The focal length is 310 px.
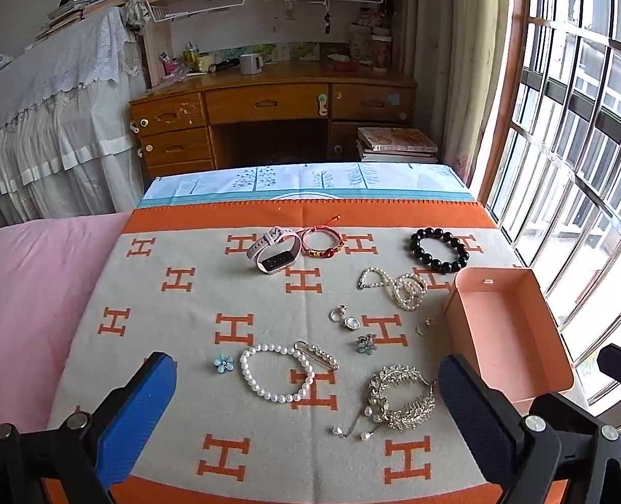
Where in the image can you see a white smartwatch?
(269, 251)

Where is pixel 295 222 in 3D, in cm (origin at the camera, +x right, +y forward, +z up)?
(-2.3, 48.8, 4.6)

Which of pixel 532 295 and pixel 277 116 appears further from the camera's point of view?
pixel 277 116

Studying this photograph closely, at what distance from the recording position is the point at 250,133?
1398 mm

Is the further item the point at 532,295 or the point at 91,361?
the point at 532,295

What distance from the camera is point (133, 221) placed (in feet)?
1.672

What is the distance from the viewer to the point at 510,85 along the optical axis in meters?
0.748

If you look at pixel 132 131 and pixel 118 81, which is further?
pixel 132 131

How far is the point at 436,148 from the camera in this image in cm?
95.8

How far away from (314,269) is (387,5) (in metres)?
1.467

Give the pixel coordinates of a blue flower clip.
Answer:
(222, 363)

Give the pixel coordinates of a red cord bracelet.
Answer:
[322, 243]

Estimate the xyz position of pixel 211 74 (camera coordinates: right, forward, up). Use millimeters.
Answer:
(-452, 1232, 835)

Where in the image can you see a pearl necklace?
[400, 286]

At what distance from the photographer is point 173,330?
0.342 m

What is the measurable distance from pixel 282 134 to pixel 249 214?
1.019m

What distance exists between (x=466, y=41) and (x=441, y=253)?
2.122ft

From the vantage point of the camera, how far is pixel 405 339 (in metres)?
0.331

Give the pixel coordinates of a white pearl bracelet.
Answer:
[277, 373]

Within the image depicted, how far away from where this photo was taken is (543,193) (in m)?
0.737

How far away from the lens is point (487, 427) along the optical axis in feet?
0.225

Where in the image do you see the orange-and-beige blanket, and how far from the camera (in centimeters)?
(184, 289), 39.0 centimeters

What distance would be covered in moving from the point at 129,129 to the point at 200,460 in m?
1.414
